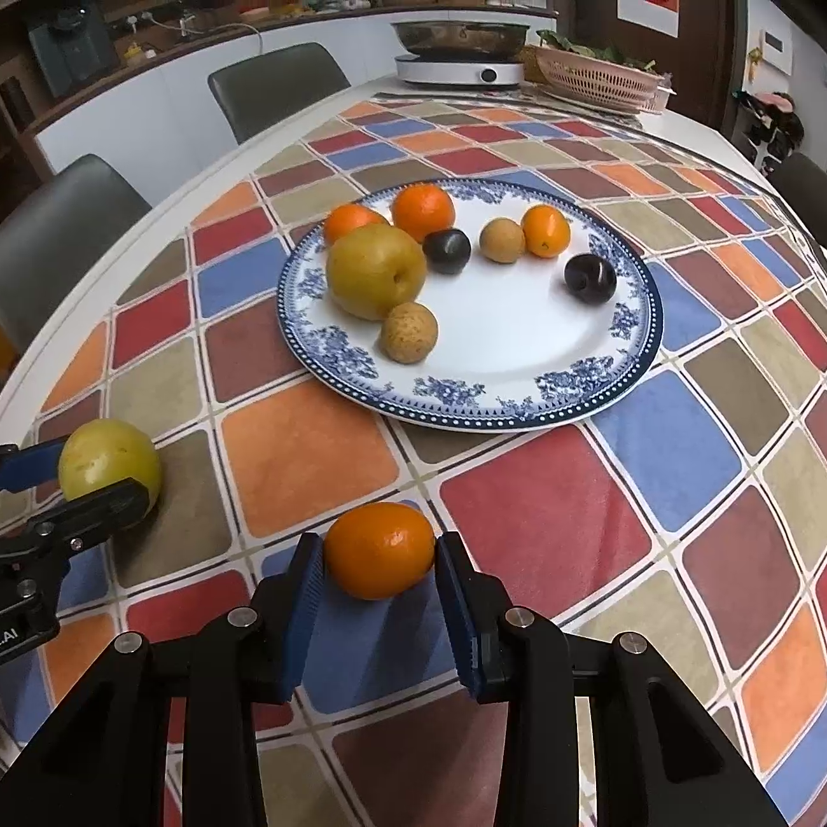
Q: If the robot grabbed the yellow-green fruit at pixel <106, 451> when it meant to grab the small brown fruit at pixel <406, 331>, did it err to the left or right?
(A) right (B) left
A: B
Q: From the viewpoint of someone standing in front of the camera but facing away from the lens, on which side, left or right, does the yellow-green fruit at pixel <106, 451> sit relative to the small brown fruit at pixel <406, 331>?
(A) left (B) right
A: A
